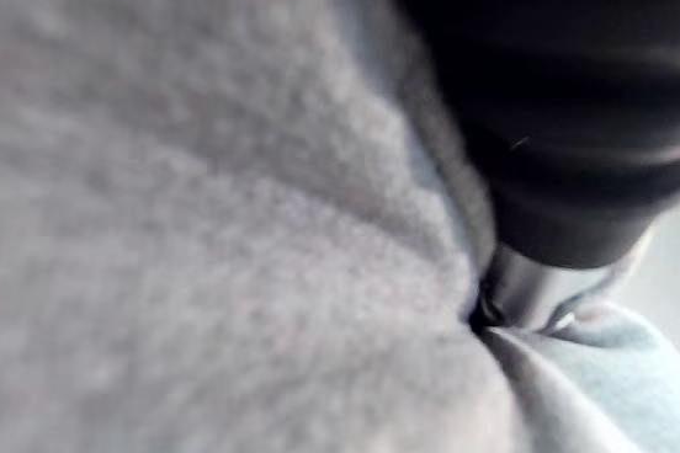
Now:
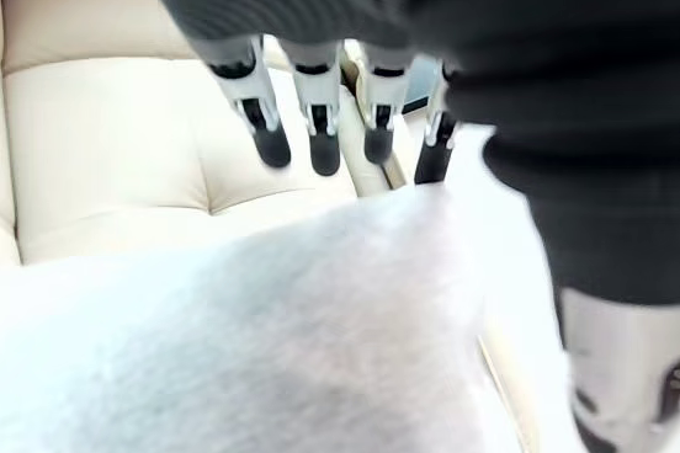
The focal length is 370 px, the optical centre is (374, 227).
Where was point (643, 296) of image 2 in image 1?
on the gripper
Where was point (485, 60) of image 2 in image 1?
on the gripper
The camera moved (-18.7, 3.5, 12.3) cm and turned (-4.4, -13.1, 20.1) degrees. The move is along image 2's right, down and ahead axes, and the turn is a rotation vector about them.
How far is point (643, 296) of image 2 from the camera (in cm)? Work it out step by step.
Match in image 1: it moves with the camera, so can't triangulate
Estimated depth ~ 5.6 cm
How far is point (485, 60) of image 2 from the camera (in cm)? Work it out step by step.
Match in image 1: it moves with the camera, so can't triangulate
Estimated depth ~ 6.0 cm
